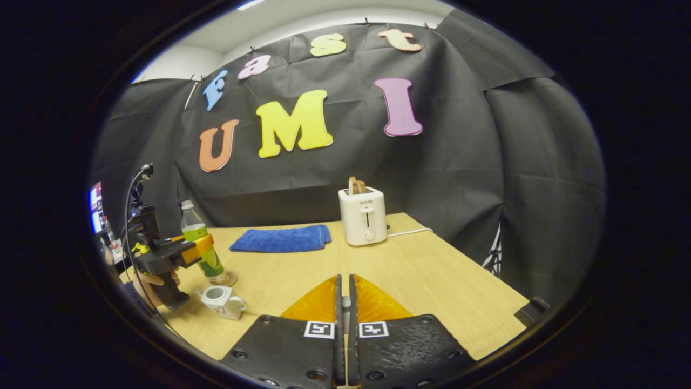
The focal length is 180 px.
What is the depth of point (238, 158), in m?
0.699
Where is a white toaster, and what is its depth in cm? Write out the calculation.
Location: (363, 211)
Endpoints: (342, 218), (385, 213)
Apparent size = √((385 − 342)² + (218 − 213)²) = 43 px
True size ≈ 11.8 cm
Distance = focal length × true size ÷ apparent size = 180 × 11.8 ÷ 43 = 49.4 cm
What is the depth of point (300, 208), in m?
0.721
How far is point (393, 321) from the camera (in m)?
0.070
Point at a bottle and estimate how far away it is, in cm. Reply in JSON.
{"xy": [192, 225], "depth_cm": 26.3}
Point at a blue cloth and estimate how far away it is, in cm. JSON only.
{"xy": [308, 238], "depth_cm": 55.0}
